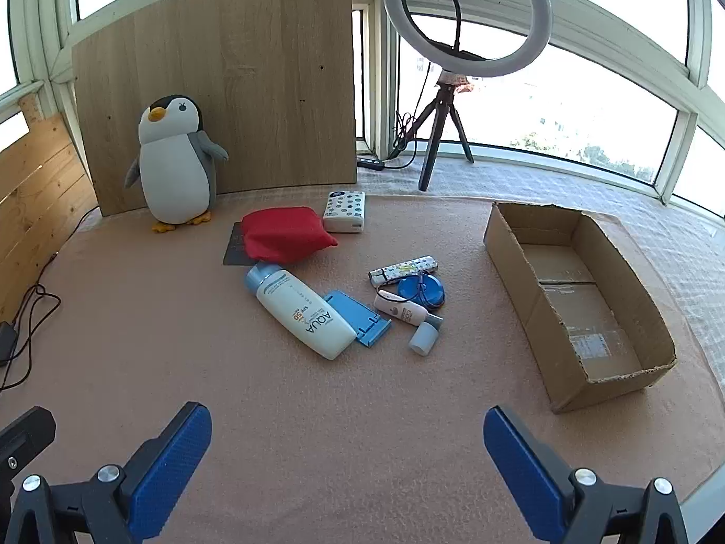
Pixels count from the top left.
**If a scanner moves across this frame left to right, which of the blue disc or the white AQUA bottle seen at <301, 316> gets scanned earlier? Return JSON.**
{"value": "the white AQUA bottle"}

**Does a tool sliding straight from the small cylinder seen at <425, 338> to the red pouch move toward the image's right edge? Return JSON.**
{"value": "no"}

